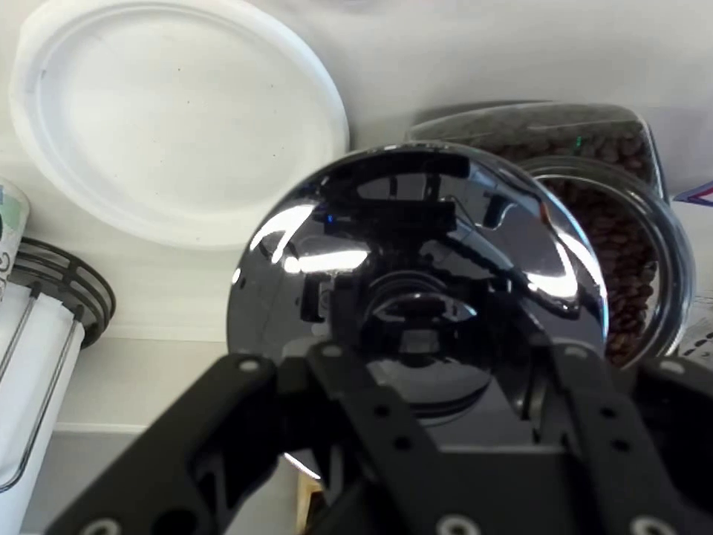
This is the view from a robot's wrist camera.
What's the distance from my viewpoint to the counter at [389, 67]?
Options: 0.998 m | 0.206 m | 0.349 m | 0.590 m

0.349 m

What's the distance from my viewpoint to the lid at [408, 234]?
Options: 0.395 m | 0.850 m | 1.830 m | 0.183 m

0.183 m

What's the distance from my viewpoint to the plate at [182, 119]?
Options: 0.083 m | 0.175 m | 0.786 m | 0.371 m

0.371 m

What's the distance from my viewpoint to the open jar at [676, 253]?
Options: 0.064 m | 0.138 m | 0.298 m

0.298 m

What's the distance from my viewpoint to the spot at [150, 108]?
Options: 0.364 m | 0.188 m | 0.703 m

0.364 m

